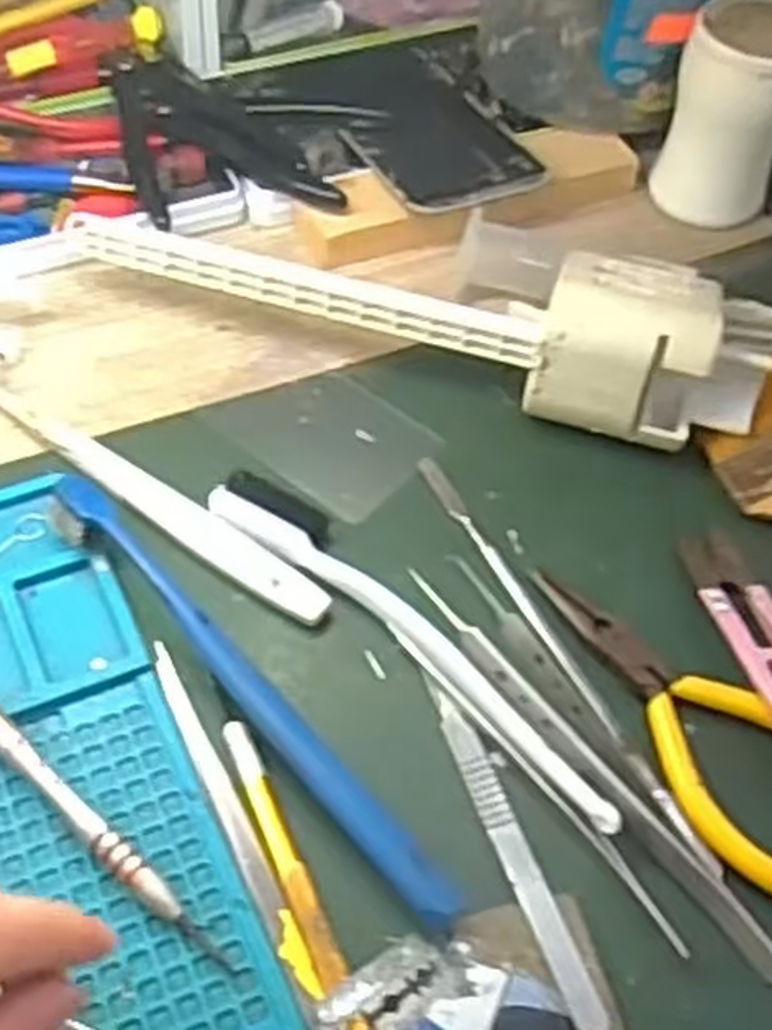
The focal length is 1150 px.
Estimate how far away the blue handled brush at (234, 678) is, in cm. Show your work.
Edges: (66, 476), (455, 925)
True size across the line of sight ≈ 18.4 cm
Apparent size = sqrt((455 - 66)^2 + (925 - 476)^2) = 594 px
Distance = focal length * true size / apparent size = 1150 * 18.4 / 594 = 35.6 cm
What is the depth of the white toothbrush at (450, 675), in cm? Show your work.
Edges: (215, 487), (622, 820)
True size across the line of sight ≈ 17.0 cm
Apparent size = sqrt((622 - 215)^2 + (820 - 487)^2) = 526 px
Distance = focal length * true size / apparent size = 1150 * 17.0 / 526 = 37.2 cm
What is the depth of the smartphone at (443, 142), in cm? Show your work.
Edges: (410, 54), (546, 179)
True size across the line of sight ≈ 8.5 cm
Apparent size = sqrt((546 - 410)^2 + (179 - 54)^2) = 185 px
Distance = focal length * true size / apparent size = 1150 * 8.5 / 185 = 52.8 cm
